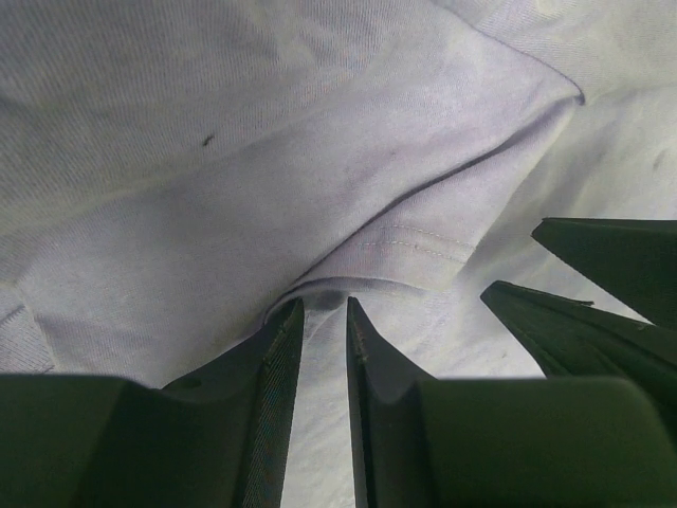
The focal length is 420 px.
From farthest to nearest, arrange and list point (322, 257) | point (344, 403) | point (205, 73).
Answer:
1. point (344, 403)
2. point (322, 257)
3. point (205, 73)

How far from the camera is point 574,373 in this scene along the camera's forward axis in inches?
5.48

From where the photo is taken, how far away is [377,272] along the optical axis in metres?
0.14

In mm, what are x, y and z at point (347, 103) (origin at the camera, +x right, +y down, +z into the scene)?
(3, -44, 119)

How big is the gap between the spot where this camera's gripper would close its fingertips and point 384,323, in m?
0.04

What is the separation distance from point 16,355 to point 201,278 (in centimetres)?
5.3

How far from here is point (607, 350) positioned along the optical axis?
12.1cm

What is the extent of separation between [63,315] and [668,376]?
6.41 inches

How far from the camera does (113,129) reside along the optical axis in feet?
0.27

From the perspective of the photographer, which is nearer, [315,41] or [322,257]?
[315,41]

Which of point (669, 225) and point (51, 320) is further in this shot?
point (669, 225)

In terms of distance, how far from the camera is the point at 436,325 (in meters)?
0.19

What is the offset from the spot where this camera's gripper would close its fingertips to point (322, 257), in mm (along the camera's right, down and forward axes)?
(1, -17, -9)

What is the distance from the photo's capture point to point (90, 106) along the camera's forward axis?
7.3 cm

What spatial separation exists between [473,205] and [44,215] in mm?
129

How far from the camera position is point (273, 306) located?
0.456ft

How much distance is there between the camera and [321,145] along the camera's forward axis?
0.12m

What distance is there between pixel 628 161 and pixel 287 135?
181 millimetres

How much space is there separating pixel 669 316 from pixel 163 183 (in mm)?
183

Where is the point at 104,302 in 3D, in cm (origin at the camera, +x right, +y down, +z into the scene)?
(-6.6, 1.2, 11.6)

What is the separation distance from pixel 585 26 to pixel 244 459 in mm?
176

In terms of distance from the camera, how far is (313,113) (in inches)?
4.48

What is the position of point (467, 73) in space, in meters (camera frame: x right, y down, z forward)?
(0.042, -0.061, 0.136)

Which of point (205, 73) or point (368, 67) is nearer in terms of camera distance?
point (205, 73)

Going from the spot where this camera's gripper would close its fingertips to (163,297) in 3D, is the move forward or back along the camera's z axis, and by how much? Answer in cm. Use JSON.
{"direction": "back", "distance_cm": 2.8}

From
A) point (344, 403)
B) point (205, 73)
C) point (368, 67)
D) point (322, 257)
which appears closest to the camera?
point (205, 73)

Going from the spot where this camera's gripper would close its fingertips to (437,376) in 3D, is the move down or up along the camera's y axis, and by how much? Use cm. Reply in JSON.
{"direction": "down", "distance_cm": 4.2}
